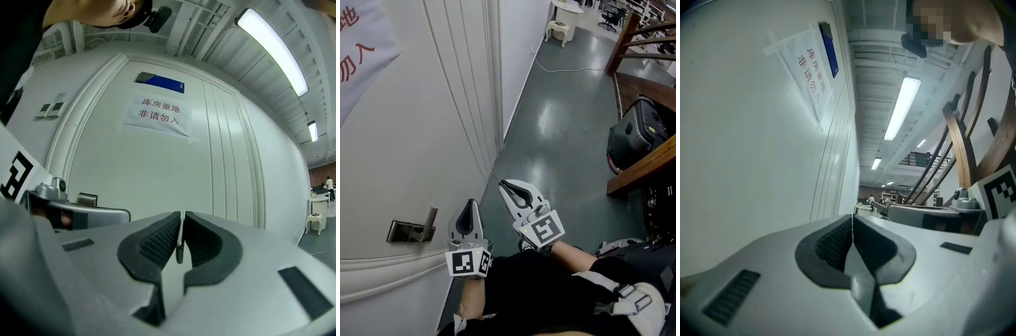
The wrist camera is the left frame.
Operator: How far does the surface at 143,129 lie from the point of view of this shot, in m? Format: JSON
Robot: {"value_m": 0.390}
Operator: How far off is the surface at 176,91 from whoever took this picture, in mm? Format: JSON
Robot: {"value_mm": 484}
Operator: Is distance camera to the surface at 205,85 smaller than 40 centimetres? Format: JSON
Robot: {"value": false}
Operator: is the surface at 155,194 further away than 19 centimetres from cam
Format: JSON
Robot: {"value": true}
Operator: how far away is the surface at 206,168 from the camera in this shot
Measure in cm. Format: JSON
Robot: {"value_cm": 41.4}
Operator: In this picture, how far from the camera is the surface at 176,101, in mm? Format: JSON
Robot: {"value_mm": 466}
